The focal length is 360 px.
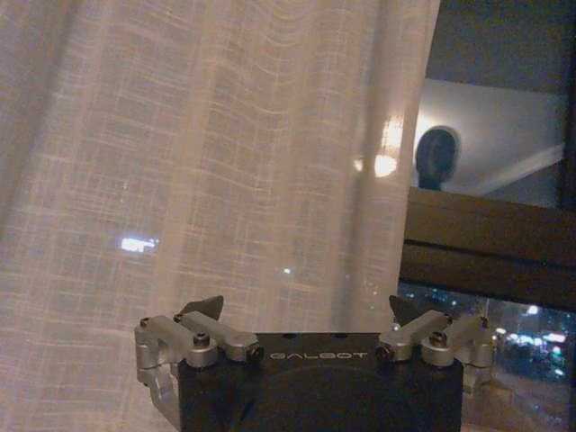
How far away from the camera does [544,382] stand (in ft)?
1.409

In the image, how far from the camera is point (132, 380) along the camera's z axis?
0.346 meters

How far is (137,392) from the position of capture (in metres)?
0.345

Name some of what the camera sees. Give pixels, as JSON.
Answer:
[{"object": "woven curtain", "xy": [208, 153]}]

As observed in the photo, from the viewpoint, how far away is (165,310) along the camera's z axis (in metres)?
0.330
